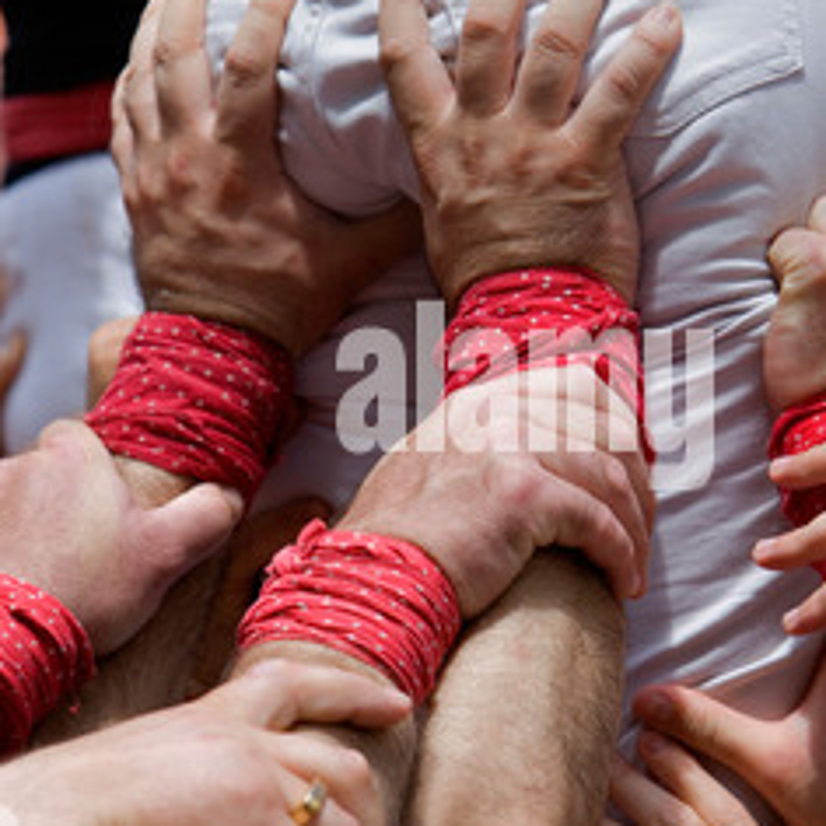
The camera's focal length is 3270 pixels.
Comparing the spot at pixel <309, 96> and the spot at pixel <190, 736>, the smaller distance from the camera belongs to the spot at pixel <190, 736>.
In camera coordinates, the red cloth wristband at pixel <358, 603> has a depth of 4.2 ft.
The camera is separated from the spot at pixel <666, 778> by 4.8 ft.
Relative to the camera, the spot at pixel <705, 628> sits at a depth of 4.7 ft.
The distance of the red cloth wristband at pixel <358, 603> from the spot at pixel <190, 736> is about 0.3 ft.
